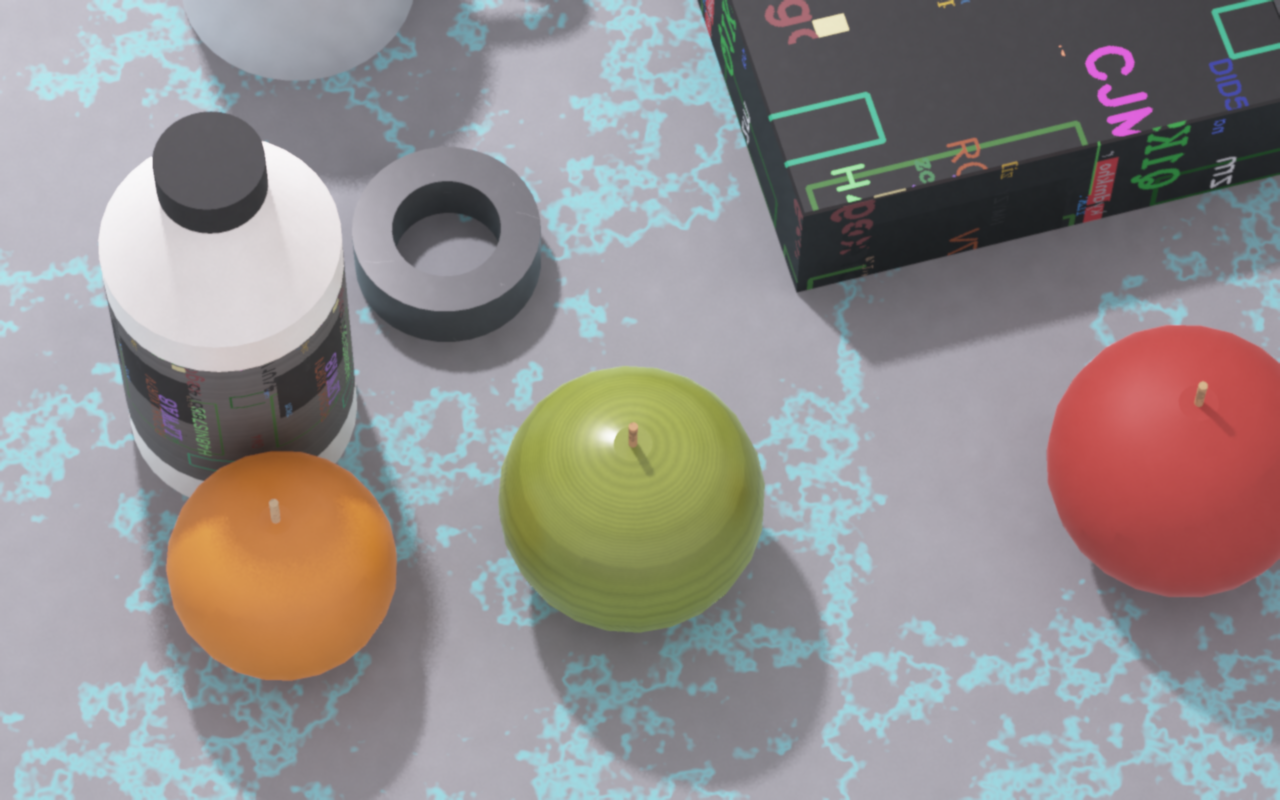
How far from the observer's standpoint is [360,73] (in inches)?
55.01

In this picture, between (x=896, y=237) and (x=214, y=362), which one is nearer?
(x=214, y=362)

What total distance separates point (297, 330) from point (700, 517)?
0.121 m

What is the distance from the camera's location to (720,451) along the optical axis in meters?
1.270

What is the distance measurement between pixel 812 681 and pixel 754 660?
18 millimetres

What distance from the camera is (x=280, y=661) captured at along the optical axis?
127.0cm

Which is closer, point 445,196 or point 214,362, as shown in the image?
point 214,362

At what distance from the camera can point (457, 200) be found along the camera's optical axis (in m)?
1.368

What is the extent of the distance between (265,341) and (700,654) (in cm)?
16.1

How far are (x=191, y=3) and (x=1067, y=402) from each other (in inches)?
11.72

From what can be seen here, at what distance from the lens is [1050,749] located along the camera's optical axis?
1298 millimetres

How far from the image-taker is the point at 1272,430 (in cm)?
127.1

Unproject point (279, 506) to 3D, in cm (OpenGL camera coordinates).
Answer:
(-9.9, -2.9, -126.4)

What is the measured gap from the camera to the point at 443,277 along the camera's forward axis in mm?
1343

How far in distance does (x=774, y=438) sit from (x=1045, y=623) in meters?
0.096

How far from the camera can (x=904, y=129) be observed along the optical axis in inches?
52.59

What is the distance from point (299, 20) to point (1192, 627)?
317mm

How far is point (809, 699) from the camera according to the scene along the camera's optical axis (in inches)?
51.34

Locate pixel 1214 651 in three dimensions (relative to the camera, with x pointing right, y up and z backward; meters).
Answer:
(0.163, -0.071, -1.312)

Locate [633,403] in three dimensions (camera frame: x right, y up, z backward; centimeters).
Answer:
(-0.2, -0.1, -127.1)
